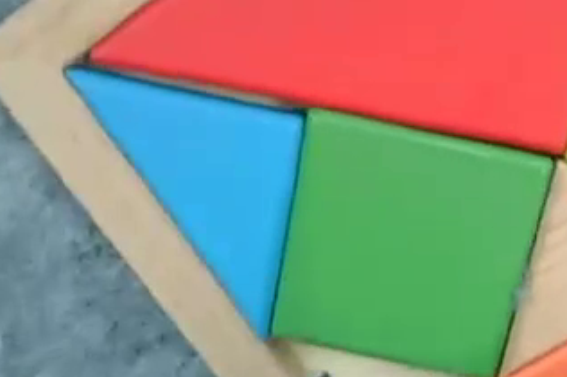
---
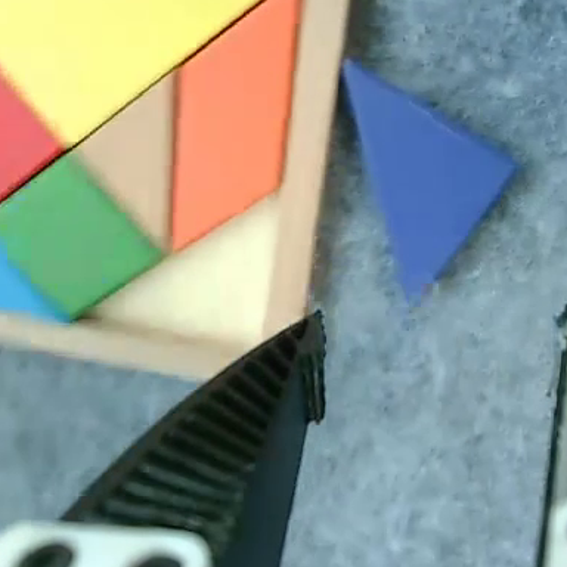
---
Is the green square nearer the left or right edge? left
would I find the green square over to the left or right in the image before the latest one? right
